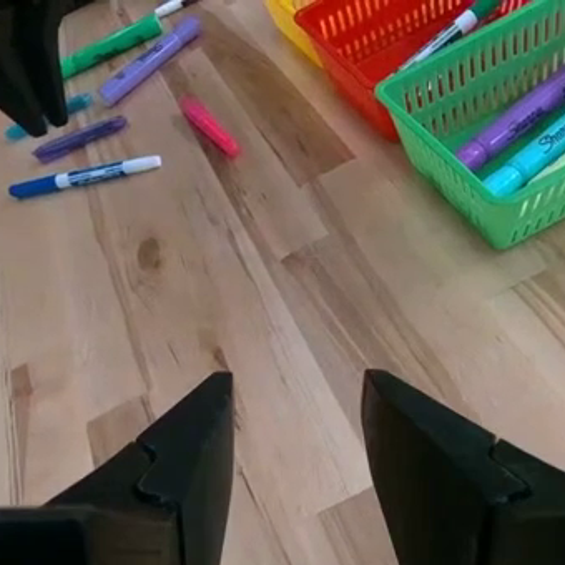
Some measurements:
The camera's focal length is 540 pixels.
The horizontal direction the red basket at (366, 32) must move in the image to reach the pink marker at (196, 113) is left.
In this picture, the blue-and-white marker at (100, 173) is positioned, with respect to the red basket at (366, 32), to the left.
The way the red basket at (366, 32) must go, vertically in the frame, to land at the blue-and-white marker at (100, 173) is down.
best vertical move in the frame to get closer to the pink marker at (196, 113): up
